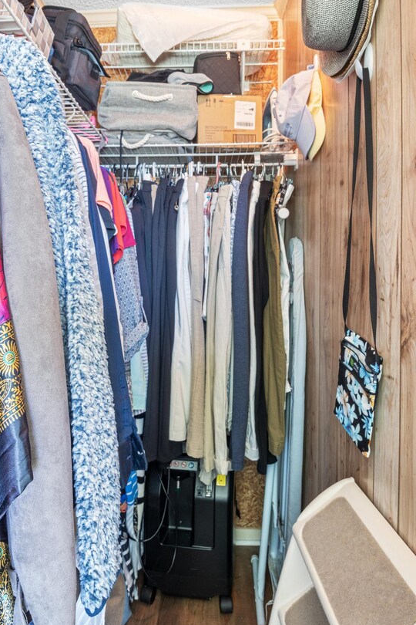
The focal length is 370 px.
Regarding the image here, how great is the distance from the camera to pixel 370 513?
772 millimetres

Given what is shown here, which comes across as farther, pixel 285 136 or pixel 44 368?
pixel 285 136

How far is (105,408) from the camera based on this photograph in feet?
2.27

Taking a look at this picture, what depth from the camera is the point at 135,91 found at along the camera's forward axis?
55.7 inches

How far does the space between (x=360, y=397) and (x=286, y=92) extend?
992mm

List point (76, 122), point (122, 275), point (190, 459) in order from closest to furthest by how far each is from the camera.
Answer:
point (122, 275)
point (76, 122)
point (190, 459)

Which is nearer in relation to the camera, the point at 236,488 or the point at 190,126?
the point at 190,126

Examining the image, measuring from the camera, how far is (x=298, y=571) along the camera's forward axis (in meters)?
0.88

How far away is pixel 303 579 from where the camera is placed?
874 millimetres

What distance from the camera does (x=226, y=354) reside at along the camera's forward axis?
1290 millimetres

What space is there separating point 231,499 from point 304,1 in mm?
1747

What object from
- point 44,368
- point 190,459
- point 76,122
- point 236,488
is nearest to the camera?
point 44,368

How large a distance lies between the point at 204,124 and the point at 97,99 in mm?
431

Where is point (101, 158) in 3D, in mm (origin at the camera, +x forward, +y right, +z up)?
(1589, -471, 678)

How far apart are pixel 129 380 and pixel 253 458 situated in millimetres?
535

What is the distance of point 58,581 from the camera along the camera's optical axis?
54cm

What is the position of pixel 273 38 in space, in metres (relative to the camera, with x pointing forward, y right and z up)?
(1.80, 0.32, 1.36)

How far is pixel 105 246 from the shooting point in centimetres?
91

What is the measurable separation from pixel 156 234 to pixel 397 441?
38.5 inches

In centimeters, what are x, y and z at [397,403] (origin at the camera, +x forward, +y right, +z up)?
(74, 37, -18)

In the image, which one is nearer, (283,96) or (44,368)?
(44,368)

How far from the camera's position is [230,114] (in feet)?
4.86

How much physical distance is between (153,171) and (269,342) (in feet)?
2.74
